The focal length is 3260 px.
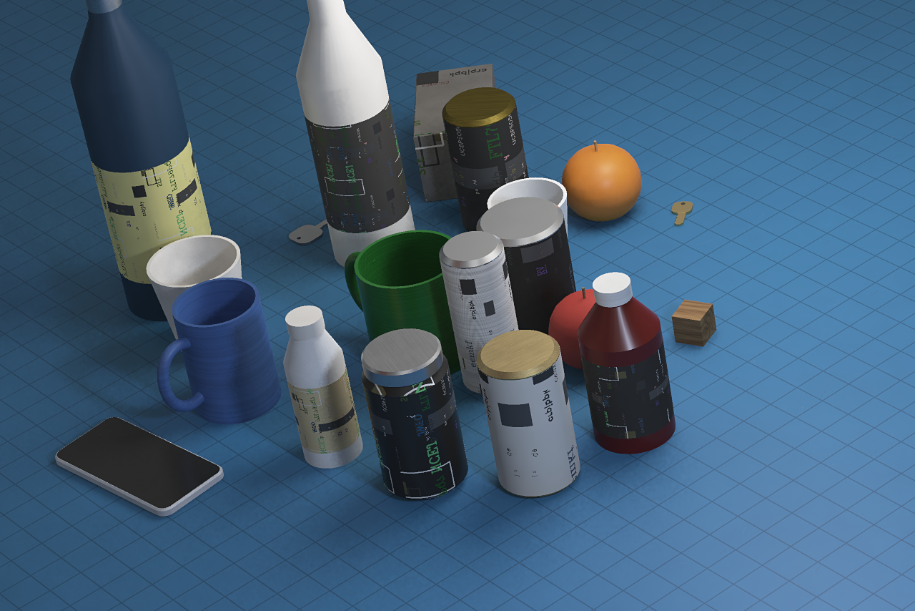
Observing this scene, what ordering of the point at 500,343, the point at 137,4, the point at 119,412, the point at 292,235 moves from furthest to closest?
the point at 137,4 > the point at 292,235 > the point at 119,412 > the point at 500,343

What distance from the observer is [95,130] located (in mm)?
2794

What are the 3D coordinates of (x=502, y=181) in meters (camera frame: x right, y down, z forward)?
(0.040, -0.110, 2.884)

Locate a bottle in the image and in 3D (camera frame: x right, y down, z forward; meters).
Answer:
[625, 370], at (0.132, 0.051, 2.566)

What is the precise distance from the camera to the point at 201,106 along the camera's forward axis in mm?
3212

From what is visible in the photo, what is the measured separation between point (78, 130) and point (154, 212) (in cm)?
40.9

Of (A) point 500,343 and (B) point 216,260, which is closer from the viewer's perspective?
(A) point 500,343

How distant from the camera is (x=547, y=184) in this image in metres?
2.826

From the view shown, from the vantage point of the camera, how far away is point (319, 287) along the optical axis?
2896 millimetres

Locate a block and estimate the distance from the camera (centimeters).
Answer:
(693, 323), 271.2 centimeters

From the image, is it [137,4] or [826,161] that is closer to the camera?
[826,161]

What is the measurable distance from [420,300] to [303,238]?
292mm

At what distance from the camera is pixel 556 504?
2.570 meters

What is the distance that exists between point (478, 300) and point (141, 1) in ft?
2.963

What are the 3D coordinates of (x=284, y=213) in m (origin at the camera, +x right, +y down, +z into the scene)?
(-0.160, -0.085, 3.013)

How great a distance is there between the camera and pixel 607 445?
2.616 metres

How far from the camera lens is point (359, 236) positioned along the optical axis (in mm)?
2887

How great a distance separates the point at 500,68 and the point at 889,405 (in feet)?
2.354

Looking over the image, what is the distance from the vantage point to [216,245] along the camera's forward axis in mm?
2833
